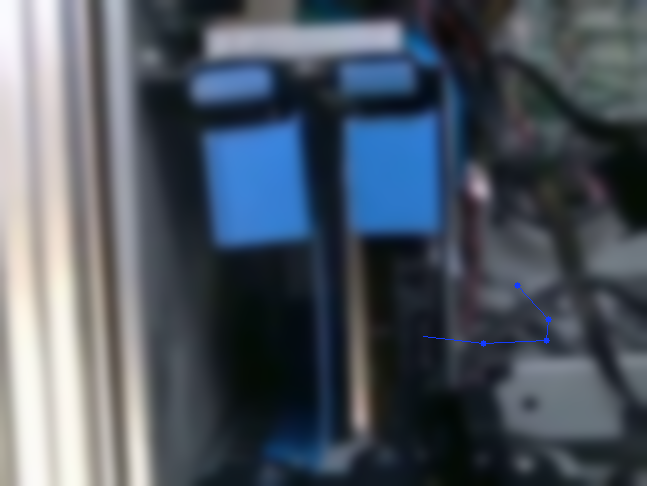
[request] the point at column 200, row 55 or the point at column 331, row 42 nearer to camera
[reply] point at column 331, row 42
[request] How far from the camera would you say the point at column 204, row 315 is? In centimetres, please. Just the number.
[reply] 21.6
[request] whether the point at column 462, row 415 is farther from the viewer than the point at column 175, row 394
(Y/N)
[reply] N
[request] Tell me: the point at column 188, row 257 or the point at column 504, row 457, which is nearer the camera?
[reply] point at column 504, row 457
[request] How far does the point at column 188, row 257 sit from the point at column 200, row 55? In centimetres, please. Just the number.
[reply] 5.5
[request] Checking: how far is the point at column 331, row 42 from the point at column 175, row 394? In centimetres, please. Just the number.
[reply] 9.9
